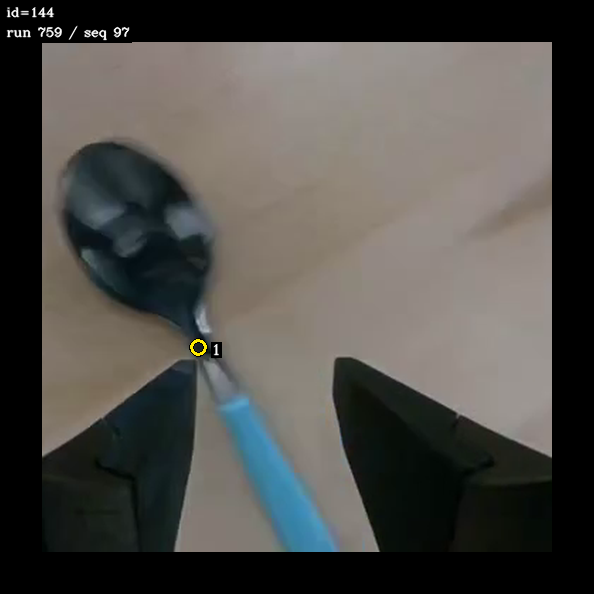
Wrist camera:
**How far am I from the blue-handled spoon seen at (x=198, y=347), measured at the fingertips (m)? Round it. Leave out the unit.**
0.03

